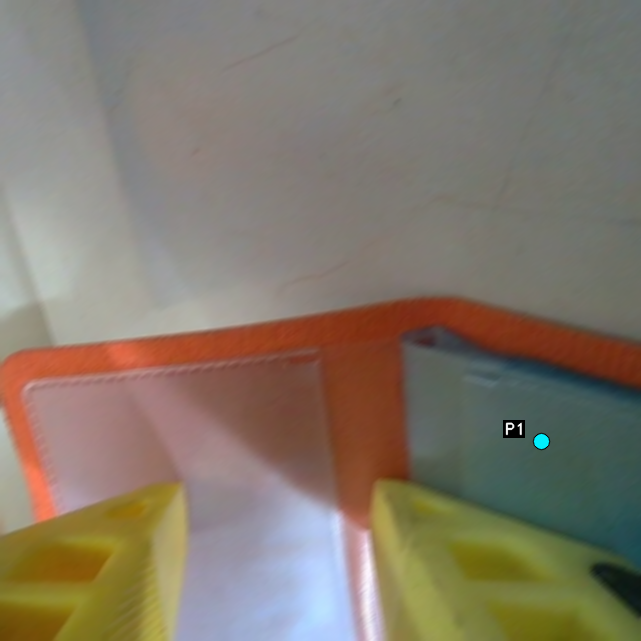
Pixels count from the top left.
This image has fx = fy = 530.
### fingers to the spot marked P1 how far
about 4.6cm

